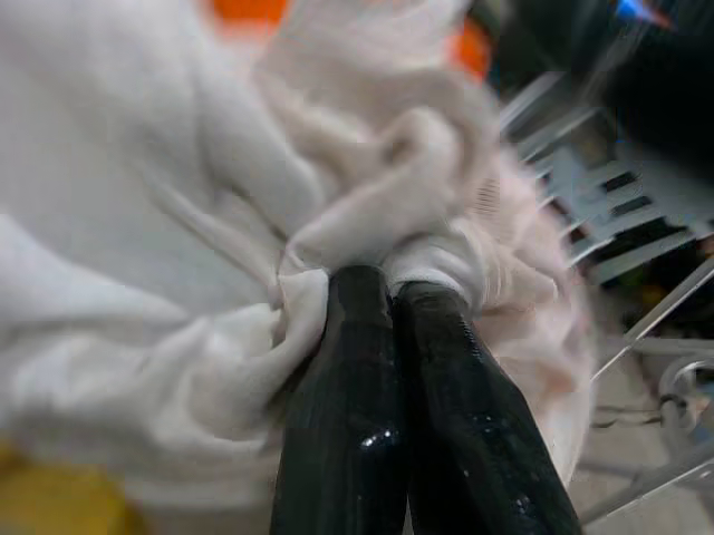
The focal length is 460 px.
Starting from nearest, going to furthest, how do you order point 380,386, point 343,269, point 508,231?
1. point 380,386
2. point 343,269
3. point 508,231

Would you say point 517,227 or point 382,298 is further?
point 517,227

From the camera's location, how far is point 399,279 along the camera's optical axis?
3.40 inches

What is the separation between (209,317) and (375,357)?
0.130ft

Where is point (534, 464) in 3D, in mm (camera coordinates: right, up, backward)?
(23, -25, -57)

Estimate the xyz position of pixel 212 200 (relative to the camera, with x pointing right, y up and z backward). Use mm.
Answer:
(-31, 15, -94)

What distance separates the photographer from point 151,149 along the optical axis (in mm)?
87

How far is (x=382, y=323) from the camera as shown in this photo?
0.07m

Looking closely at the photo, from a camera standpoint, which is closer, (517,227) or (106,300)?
(106,300)

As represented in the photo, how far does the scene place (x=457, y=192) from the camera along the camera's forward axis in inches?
3.84

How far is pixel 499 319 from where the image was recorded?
10.9 cm

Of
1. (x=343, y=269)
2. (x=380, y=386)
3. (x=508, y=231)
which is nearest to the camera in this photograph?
(x=380, y=386)

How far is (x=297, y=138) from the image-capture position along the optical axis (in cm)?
9.6

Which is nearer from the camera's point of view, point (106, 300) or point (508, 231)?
point (106, 300)

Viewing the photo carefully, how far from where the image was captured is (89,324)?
0.08 m

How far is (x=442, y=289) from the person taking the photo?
8.3 centimetres

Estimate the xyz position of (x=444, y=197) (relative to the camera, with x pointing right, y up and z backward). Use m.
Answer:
(0.018, 0.015, -0.093)

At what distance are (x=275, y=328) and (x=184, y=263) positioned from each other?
0.02 m

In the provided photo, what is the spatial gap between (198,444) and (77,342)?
0.090 ft

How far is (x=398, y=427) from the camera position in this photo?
0.06 meters

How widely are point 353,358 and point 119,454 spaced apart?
0.154 ft

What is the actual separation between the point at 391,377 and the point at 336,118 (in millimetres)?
61

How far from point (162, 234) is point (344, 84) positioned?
0.05 m
